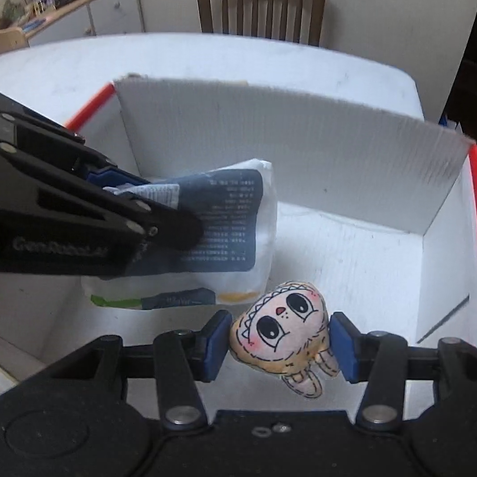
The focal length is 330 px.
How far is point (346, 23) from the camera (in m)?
0.997
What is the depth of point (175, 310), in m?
0.234
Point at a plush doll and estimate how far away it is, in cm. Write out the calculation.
Position in the image: (285, 334)
Edges: (270, 374), (318, 290)
Span in the image = sqrt((318 - 270)**2 + (374 - 290)**2) = 97 px
Physical span ~ 4.3 cm
Distance = focal length * physical span / span in the image = 330 * 4.3 / 97 = 14.6 cm
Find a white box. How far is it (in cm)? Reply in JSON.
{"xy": [335, 150], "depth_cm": 23.5}
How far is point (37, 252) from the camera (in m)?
0.073
